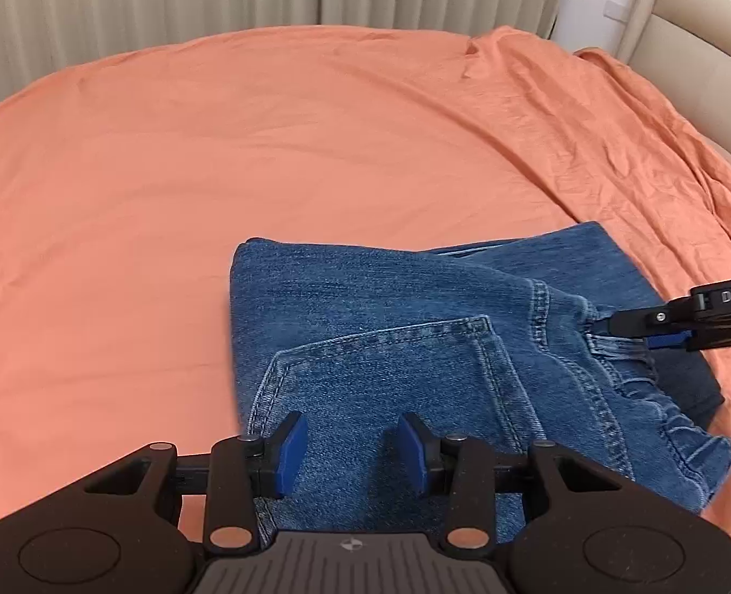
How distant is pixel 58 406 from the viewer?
180 millimetres

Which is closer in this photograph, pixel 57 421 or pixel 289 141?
pixel 57 421

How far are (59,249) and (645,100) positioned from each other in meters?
0.999

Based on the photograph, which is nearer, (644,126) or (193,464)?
(193,464)

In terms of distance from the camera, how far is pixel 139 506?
0.060 metres

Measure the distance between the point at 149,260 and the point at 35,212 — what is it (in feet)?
0.559

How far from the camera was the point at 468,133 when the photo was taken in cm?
46.2

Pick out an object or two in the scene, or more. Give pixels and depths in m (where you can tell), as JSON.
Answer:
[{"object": "padded headboard", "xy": [701, 44]}, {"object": "orange bed sheet", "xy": [186, 180], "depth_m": 0.330}, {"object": "back pocket", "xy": [392, 385]}]

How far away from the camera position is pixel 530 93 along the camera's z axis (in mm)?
594

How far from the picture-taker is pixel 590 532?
2.13 inches

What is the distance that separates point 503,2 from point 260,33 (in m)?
1.241

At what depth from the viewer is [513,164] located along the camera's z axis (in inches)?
17.13

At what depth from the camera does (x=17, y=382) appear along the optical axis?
0.180 metres

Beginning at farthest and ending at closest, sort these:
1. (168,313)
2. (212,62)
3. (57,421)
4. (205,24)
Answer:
(205,24) → (212,62) → (168,313) → (57,421)

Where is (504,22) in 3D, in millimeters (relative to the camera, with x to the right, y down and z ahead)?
(608, -1202, 1379)

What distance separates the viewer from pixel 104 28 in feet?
2.927

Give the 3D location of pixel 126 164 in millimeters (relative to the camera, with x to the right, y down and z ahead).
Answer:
(-239, -139, 341)

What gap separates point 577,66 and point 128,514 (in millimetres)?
974
